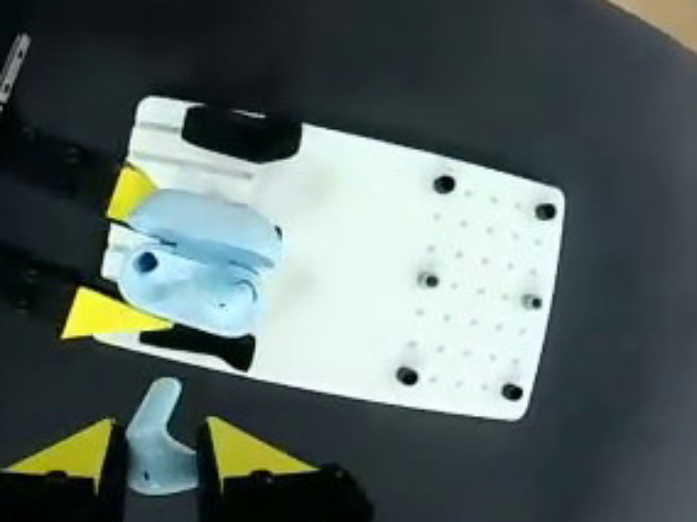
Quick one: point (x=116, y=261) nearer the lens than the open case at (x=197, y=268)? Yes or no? no
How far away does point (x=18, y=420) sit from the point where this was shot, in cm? 28.2
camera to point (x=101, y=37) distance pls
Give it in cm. 29.8
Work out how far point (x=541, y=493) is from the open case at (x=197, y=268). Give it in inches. 13.1
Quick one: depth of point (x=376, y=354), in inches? 12.6
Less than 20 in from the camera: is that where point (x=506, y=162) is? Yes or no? yes
